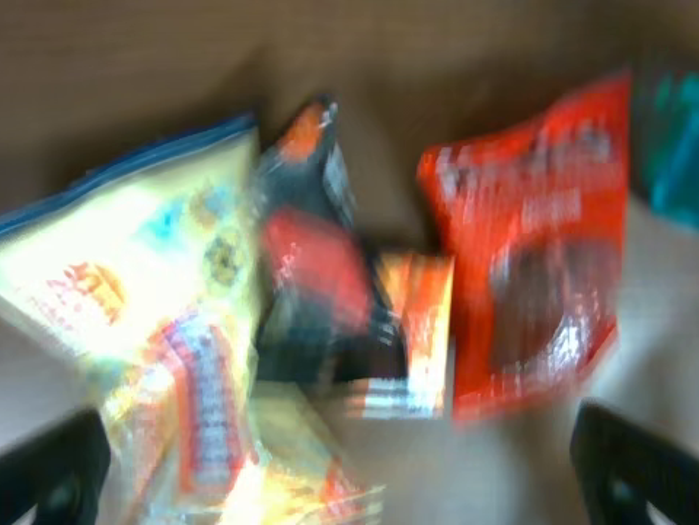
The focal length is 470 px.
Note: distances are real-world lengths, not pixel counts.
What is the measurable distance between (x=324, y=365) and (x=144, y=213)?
107mm

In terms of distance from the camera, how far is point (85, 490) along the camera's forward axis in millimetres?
86

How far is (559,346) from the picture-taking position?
0.770 ft

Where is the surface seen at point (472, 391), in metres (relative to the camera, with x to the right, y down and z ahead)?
(0.063, 0.066, 0.244)

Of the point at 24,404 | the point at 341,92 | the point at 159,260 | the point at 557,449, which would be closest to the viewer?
the point at 159,260

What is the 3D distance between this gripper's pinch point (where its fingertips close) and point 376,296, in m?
0.125

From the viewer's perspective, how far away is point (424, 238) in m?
0.253

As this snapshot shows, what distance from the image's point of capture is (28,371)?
0.813ft

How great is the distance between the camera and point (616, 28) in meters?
0.238

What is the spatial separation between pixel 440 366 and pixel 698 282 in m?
0.169

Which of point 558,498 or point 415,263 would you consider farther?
point 558,498

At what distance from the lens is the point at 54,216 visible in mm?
201

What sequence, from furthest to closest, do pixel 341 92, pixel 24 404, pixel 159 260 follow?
pixel 24 404 > pixel 341 92 > pixel 159 260

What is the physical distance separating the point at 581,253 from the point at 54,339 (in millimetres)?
269

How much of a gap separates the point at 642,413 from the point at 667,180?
0.147 metres

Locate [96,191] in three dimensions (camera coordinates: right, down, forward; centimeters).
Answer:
(-11.0, -3.1, 20.3)

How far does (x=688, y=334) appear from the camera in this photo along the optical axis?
28.6cm

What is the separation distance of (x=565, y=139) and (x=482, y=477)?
0.207m

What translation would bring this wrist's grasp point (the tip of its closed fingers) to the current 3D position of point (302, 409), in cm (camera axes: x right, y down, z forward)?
(-2.3, 4.3, 15.3)

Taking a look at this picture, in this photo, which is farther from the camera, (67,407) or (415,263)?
(67,407)

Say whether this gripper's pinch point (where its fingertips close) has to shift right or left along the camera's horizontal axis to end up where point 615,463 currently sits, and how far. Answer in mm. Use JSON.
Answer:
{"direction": "right", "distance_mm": 47}

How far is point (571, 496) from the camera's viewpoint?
0.307 metres

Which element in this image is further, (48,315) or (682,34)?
(682,34)

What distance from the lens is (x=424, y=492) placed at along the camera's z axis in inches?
11.56

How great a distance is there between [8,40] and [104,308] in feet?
0.422

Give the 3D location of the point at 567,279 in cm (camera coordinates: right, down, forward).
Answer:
(10.5, 0.8, 22.8)

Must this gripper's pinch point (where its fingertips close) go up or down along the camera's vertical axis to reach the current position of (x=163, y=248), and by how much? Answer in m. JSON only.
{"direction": "up", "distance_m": 0.040}
